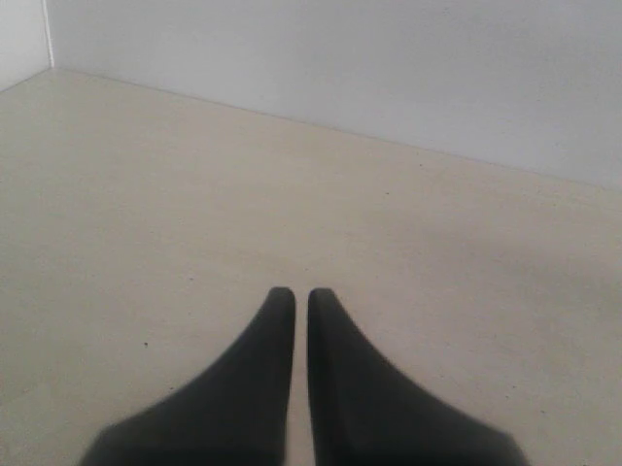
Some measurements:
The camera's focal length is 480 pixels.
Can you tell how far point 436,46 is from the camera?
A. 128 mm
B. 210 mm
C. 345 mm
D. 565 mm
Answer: D
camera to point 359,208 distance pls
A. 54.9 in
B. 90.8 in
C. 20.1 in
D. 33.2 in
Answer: C
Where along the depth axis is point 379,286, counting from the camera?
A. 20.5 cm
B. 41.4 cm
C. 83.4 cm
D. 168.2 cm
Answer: B
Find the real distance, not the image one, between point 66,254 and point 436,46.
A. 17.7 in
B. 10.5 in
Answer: A
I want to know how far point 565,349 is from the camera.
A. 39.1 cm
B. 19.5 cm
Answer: A
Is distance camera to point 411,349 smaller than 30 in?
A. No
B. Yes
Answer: B
